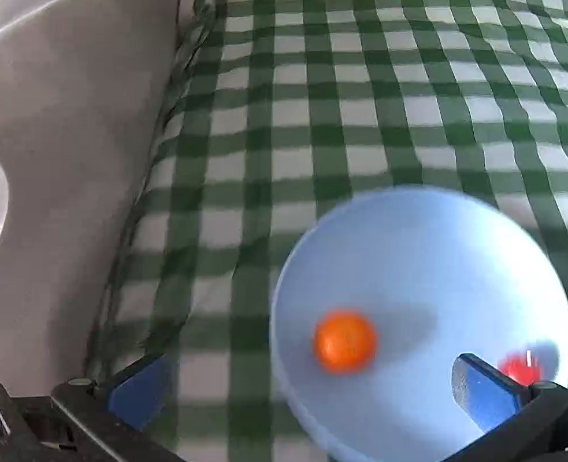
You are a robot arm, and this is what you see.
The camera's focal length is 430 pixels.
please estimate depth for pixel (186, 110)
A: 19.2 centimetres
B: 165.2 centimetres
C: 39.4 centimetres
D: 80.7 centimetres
C
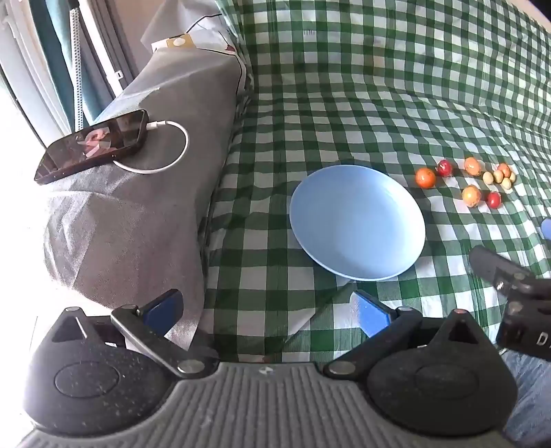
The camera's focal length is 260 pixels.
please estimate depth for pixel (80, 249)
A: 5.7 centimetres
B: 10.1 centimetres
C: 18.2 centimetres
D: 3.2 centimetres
C
